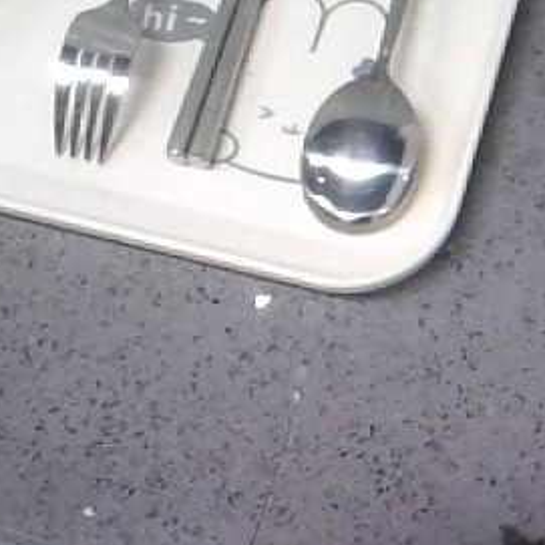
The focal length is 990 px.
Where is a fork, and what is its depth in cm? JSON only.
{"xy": [93, 71], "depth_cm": 32.2}
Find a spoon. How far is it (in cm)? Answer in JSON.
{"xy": [360, 151], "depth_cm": 30.3}
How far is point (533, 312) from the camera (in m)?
0.294
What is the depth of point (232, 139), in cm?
32.0
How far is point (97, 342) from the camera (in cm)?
30.1
